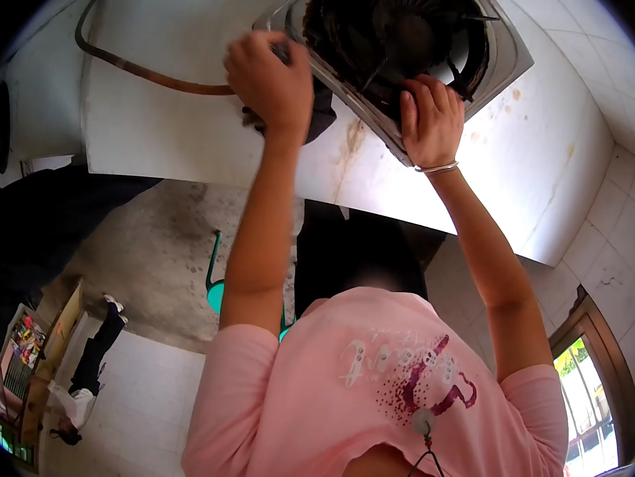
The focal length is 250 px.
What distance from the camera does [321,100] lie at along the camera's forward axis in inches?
13.40

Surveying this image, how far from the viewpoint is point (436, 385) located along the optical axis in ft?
0.550

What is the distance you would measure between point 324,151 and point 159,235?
1.434 m

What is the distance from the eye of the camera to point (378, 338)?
0.219m

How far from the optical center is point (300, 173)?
1.413 feet

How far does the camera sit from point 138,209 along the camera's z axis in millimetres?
1194

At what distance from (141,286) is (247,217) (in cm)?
214.6

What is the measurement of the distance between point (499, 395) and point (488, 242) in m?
0.178

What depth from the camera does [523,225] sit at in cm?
49.8

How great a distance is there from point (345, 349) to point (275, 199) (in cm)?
16.8

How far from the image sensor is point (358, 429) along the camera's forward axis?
5.95 inches

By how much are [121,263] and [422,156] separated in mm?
2489

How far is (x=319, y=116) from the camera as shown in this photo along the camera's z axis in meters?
0.355

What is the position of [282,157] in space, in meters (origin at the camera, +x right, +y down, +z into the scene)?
(-0.037, -0.084, 0.244)

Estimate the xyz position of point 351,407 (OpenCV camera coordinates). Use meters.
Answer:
(0.029, 0.143, 0.172)

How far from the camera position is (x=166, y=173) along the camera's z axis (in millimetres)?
407

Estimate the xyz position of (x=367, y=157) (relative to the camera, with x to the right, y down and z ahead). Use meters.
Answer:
(0.089, -0.146, 0.418)
